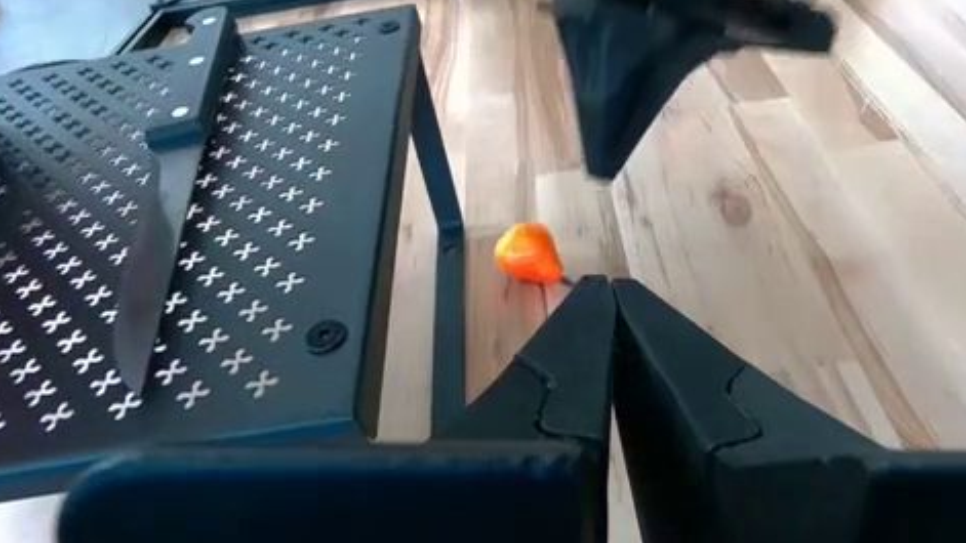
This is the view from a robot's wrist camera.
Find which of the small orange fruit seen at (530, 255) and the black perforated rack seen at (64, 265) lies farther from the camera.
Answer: small orange fruit
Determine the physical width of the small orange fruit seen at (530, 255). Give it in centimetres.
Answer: 3.3
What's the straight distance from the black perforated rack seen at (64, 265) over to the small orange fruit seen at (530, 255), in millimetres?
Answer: 196
